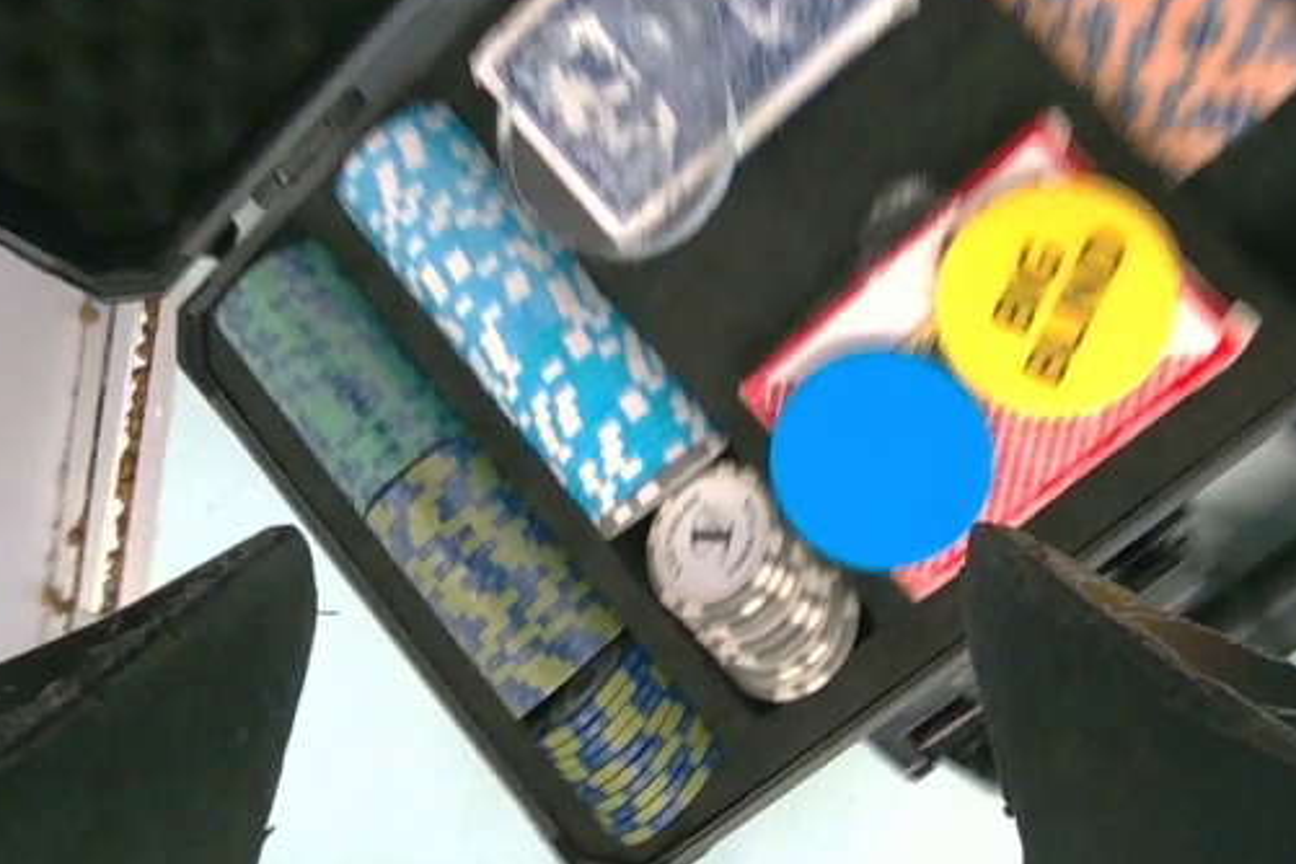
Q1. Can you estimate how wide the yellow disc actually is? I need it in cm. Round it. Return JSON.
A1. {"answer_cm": 5}

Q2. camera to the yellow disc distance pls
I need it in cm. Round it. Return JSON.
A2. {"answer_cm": 24}

